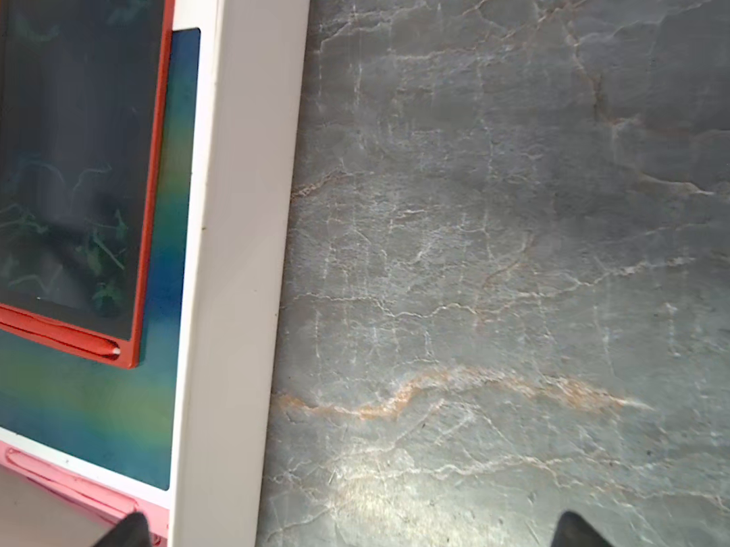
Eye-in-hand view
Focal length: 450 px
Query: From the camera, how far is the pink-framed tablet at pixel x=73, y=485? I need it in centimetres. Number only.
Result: 26.6
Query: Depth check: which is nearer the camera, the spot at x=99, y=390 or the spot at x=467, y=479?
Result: spot at x=467, y=479
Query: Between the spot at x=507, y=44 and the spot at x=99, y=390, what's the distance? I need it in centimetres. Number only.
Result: 26.9
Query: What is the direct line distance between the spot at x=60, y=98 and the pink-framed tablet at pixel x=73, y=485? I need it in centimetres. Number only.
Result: 21.3
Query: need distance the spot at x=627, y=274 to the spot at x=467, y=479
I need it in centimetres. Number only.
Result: 10.5
